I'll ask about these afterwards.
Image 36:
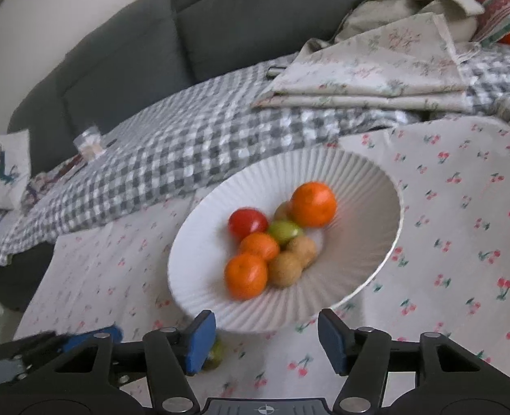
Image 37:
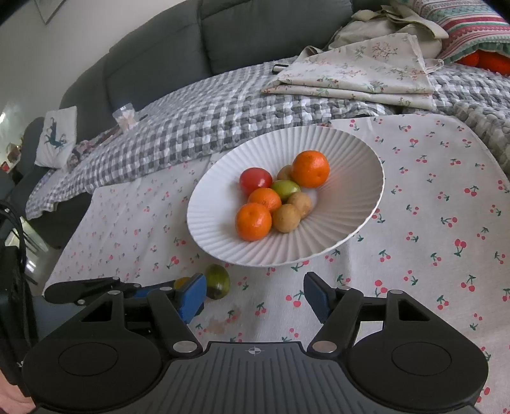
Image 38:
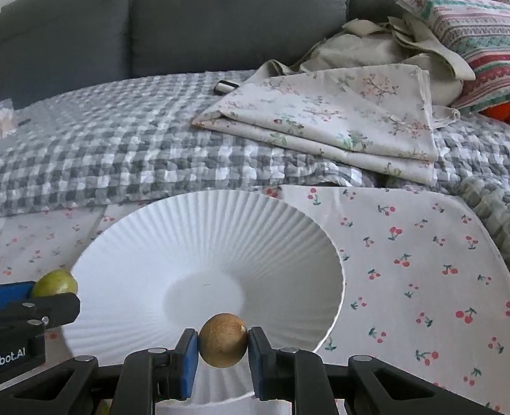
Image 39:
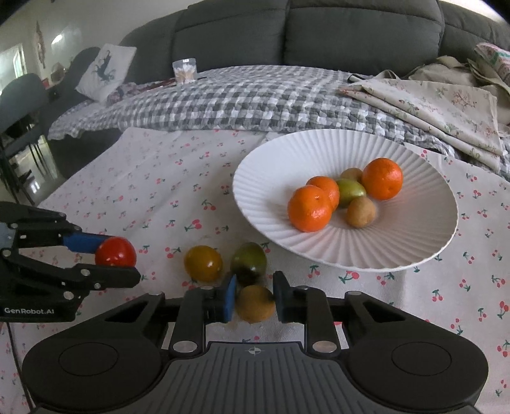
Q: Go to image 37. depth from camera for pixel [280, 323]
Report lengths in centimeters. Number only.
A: 18.1
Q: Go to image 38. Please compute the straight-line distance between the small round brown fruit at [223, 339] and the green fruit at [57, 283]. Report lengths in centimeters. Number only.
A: 11.7
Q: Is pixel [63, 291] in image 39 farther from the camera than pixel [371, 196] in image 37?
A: No.
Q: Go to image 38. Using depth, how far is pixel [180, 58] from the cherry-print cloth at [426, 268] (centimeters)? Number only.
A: 75.2
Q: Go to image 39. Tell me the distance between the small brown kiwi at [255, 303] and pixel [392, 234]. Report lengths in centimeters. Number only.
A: 12.8
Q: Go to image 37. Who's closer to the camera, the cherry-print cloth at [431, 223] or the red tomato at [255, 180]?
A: cherry-print cloth
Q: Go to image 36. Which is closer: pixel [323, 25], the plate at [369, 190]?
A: plate at [369, 190]
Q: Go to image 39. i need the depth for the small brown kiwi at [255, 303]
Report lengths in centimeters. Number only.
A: 12.1
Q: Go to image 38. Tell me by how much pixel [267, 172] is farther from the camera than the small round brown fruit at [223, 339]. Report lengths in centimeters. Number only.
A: 24.3
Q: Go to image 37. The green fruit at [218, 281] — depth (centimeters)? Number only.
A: 20.9
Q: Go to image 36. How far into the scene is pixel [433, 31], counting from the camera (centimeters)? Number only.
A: 35.5
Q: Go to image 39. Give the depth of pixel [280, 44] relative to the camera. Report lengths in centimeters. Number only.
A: 73.1
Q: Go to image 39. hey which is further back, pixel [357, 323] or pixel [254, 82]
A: pixel [254, 82]
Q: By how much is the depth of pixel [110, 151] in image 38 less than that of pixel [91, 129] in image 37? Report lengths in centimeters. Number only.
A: 60.2
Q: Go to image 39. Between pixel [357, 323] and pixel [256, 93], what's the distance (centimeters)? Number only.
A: 42.5
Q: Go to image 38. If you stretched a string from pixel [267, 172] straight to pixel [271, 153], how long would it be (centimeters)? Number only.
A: 3.1
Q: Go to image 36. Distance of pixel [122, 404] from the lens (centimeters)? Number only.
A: 4.9
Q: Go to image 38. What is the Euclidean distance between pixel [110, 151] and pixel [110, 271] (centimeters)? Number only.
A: 20.8
